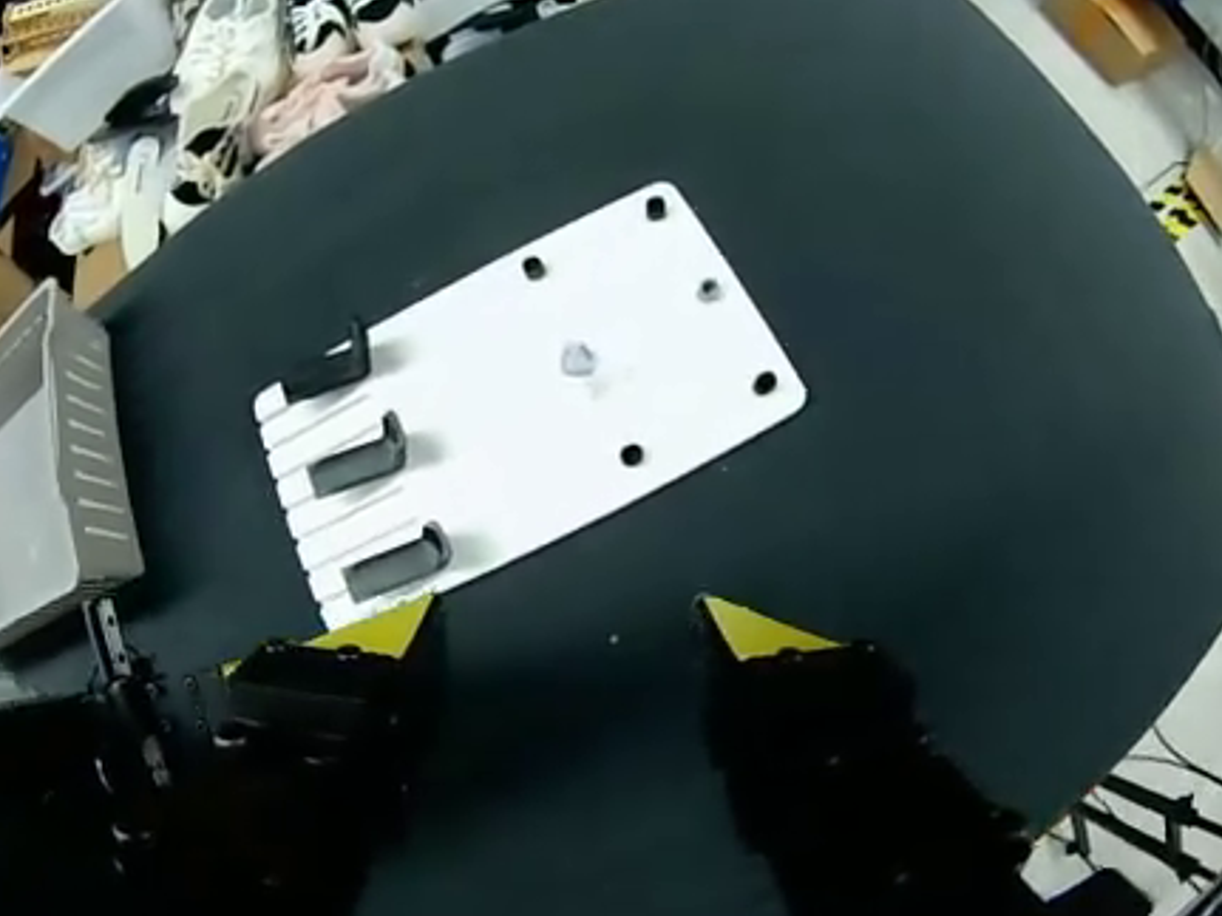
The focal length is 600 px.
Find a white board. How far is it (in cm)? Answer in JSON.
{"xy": [605, 358], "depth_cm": 32.6}
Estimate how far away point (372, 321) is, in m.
0.362
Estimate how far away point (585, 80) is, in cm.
39.1
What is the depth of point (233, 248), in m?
0.401
